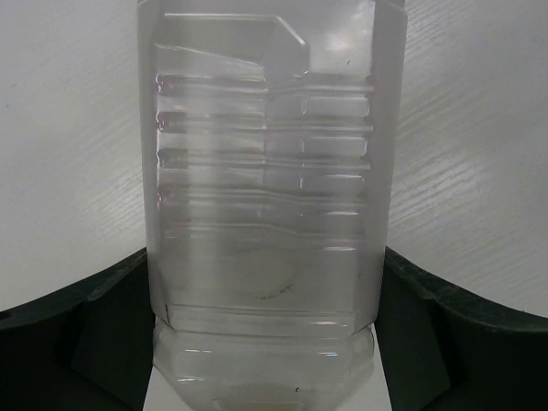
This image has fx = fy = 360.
Question: Give me the depth of point (x=448, y=33). Answer in inches. Tell me briefly.
Answer: The camera sees point (x=448, y=33) at a depth of 7.0 inches.

Question: How far away does point (x=270, y=32) sit from the point where this was shot in inches? Tell me briefly.
Answer: Point (x=270, y=32) lies at roughly 4.0 inches from the camera.

Question: What's the spatial distance between point (x=546, y=108) and point (x=121, y=64) in inches? Tell me briefly.
Answer: The real-world distance between point (x=546, y=108) and point (x=121, y=64) is approximately 8.7 inches.

Question: Which sits further from the lens, point (x=121, y=64) or point (x=444, y=369)? Tell me briefly.
Answer: Comparing point (x=444, y=369) with point (x=121, y=64), the object at greater depth is point (x=121, y=64).

Question: Need the closer of point (x=546, y=108) and point (x=212, y=48) to the camera. Tell me briefly.
Answer: Weighing point (x=546, y=108) against point (x=212, y=48) for camera distance, the nearer is point (x=212, y=48).

